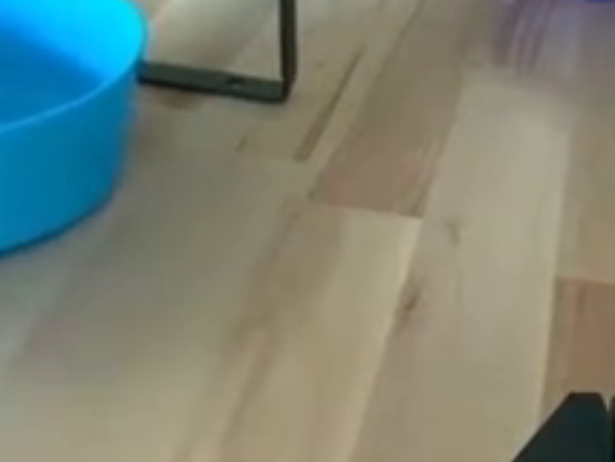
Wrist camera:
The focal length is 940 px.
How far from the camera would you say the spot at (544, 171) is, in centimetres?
32.5 centimetres

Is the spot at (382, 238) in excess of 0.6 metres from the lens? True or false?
false

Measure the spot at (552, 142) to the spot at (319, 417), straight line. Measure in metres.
0.160 metres

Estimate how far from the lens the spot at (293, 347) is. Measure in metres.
0.255 metres

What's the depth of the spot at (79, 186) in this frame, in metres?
0.292 metres

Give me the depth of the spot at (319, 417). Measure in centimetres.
23.4 centimetres

